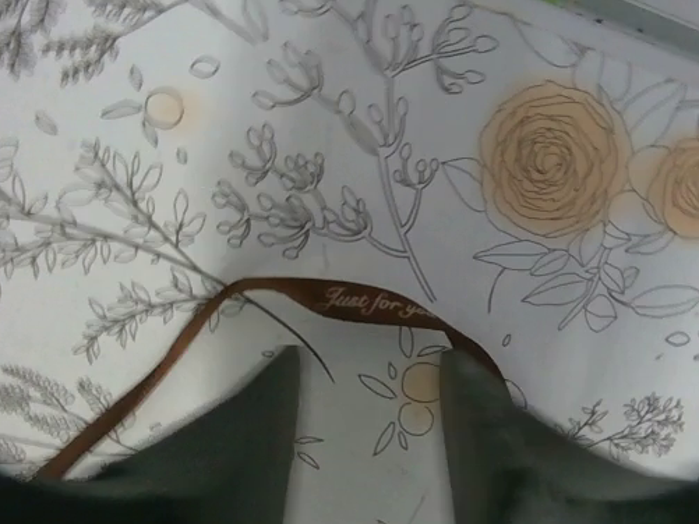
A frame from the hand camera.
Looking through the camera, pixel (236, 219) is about 5.9 inches away.
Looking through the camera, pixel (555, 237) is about 6.1 inches away.
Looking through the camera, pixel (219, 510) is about 2.6 inches away.
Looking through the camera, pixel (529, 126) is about 6.0 inches away.
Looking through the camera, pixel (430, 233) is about 6.0 inches away.
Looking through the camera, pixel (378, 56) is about 5.8 inches away.
